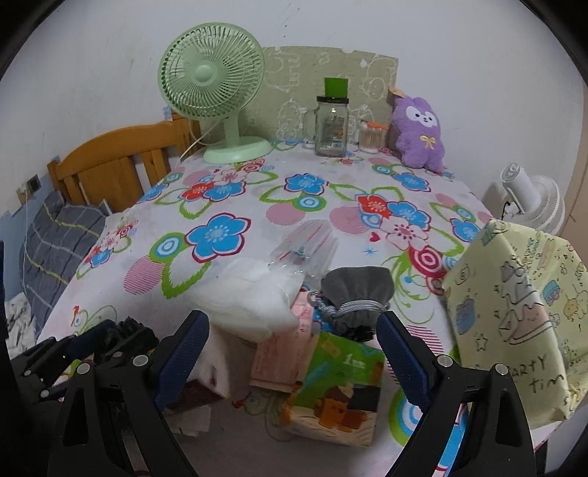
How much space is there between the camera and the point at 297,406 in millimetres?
110

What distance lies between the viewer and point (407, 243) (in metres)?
0.255

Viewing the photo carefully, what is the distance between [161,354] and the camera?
71 millimetres

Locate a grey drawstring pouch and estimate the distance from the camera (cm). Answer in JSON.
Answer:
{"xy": [352, 293], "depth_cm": 15.9}

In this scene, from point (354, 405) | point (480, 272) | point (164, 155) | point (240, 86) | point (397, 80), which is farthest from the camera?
point (164, 155)

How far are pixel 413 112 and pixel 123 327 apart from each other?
65.8 cm

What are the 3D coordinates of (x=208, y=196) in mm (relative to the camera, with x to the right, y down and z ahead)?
(-137, -92, 348)

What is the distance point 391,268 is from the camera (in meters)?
0.226

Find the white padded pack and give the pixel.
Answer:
(254, 298)

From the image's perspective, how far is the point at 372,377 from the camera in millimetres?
123

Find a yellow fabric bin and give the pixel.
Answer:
[515,311]

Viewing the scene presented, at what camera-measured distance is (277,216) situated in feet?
0.972

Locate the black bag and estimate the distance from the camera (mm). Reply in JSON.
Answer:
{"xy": [128, 326], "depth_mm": 139}

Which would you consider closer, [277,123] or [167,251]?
[167,251]

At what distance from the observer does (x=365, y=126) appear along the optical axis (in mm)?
477

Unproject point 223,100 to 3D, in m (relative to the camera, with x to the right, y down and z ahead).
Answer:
(-0.130, -0.285, 0.343)

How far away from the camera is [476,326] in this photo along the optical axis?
123mm

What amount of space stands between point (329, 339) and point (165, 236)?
24.7 cm

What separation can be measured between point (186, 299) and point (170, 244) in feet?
0.318

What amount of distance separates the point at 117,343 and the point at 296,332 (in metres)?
0.140

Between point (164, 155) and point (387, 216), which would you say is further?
point (164, 155)

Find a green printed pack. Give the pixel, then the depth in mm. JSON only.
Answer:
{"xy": [338, 385], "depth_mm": 117}
